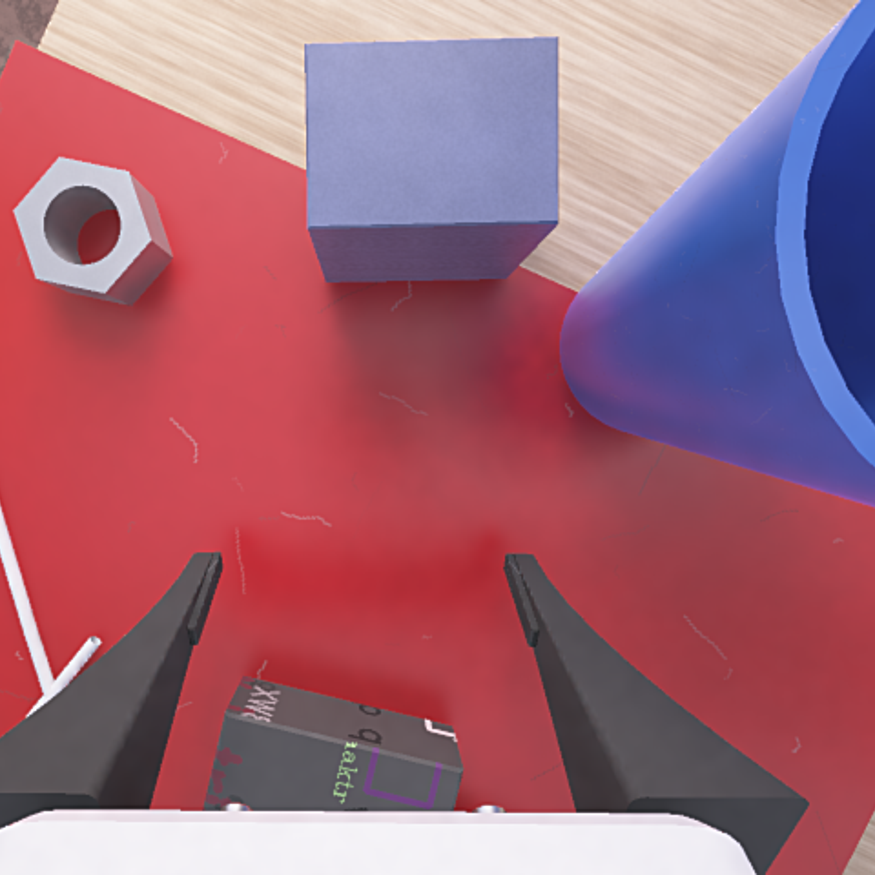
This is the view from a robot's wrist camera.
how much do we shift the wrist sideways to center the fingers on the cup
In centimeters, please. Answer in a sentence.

For the fingers to line up with the cup, the hand should shift 4.5cm right.

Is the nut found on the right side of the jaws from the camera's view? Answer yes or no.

No

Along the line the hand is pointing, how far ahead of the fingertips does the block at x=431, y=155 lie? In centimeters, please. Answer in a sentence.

The block at x=431, y=155 lies ahead of the gripper tips, along the gripper axis, by 1.2cm.

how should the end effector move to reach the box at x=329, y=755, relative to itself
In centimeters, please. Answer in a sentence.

Measured from the fingertips in the gripper frame, the box at x=329, y=755 lies 0.9cm left, 4.2cm down and 2.7cm back.

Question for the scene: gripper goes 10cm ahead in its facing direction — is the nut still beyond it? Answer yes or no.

No

